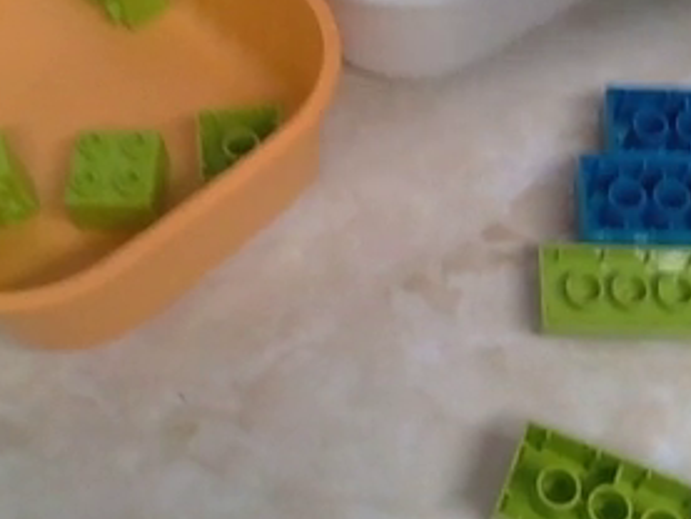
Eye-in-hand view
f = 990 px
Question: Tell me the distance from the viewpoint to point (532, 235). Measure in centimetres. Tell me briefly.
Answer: Estimated at 36.4 cm.

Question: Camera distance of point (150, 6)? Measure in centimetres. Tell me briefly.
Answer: It's roughly 40.9 cm from the lens.

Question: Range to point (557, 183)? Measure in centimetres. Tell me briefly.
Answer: 37.4 cm, roughly.

